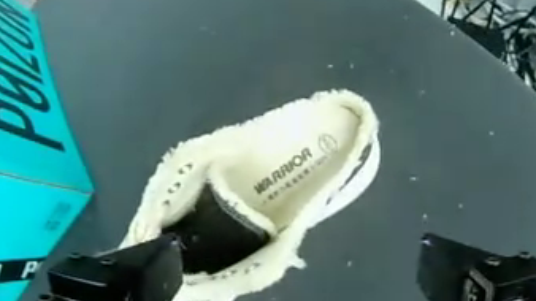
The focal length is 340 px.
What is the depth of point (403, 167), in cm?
25.5
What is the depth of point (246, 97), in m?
0.300
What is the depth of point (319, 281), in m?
0.243
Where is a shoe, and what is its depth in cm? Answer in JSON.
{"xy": [279, 182], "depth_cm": 24.9}
